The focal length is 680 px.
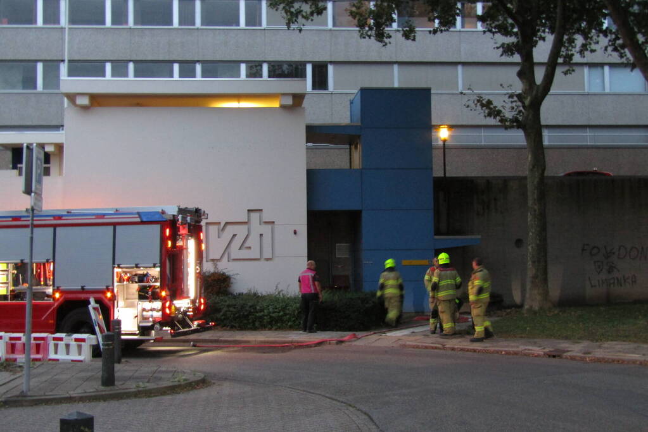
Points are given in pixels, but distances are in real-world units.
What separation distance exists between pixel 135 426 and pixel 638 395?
6216 millimetres

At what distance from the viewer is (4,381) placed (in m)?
9.76

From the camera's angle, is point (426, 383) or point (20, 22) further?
point (20, 22)

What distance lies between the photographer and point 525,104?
18453 millimetres

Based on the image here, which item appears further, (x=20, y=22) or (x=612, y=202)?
(x=20, y=22)

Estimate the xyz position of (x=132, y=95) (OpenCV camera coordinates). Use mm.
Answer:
(-5424, -3419, 19156)

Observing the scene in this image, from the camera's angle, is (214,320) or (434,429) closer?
(434,429)

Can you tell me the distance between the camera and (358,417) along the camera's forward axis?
7.73 meters

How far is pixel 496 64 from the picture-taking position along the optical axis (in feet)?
104

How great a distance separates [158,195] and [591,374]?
1268 cm

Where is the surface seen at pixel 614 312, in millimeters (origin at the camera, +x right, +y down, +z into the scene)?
(7513, 2504, 17516)

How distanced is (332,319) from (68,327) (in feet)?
20.1

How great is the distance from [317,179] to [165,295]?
814 centimetres

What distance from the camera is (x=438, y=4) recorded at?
63.8 ft

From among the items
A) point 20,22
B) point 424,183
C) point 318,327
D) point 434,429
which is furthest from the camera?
point 20,22

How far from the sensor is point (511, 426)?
7211 millimetres

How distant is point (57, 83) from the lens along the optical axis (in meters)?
31.2

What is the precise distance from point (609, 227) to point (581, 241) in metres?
1.09

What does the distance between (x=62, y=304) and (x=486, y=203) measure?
1394cm

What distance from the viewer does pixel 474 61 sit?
1244 inches

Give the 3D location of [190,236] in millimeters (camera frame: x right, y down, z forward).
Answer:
(-2788, 436, 14141)

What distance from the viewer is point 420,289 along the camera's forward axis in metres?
19.7

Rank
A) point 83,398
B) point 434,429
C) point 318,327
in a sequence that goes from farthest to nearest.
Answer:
point 318,327, point 83,398, point 434,429
